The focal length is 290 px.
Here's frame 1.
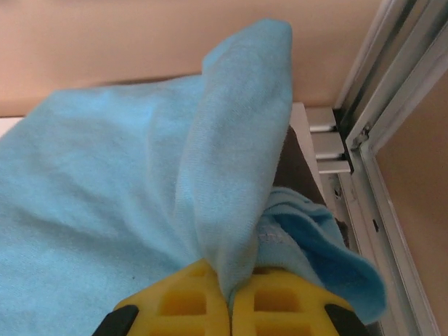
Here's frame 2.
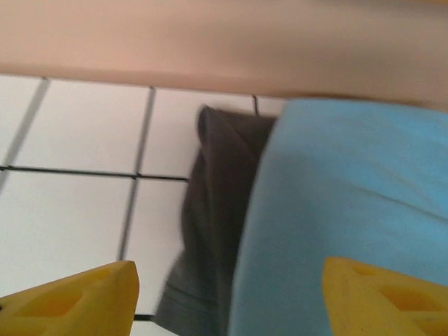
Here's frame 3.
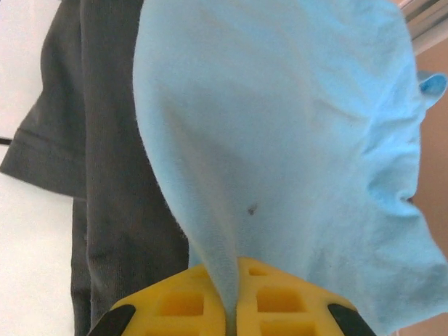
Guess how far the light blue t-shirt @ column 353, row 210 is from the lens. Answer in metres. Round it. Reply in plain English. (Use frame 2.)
The distance between the lens and the light blue t-shirt @ column 353, row 210 is 0.19 meters.
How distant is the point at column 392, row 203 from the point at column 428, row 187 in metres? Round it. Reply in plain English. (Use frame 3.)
Measured in 3D, the distance from the point at column 428, row 187 to the point at column 392, row 203 is 0.11 meters.
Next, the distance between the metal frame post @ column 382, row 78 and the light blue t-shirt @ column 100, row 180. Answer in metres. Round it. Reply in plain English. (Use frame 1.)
The distance of the metal frame post @ column 382, row 78 from the light blue t-shirt @ column 100, row 180 is about 0.21 meters.
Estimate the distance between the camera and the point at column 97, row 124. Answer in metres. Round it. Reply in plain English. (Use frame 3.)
As far as I can tell, the point at column 97, row 124 is 0.13 meters from the camera.
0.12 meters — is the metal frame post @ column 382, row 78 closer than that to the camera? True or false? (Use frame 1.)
False.
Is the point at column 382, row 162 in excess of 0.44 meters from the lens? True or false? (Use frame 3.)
False.
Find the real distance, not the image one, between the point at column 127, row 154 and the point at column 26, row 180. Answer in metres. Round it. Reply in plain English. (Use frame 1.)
The actual distance between the point at column 127, row 154 and the point at column 26, row 180 is close to 0.06 meters.
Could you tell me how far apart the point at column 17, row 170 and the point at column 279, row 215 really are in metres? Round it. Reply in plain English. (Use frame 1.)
The distance from the point at column 17, row 170 to the point at column 279, row 215 is 0.16 meters.
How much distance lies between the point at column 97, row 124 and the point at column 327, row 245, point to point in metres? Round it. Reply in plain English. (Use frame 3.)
The actual distance between the point at column 97, row 124 and the point at column 327, row 245 is close to 0.15 meters.
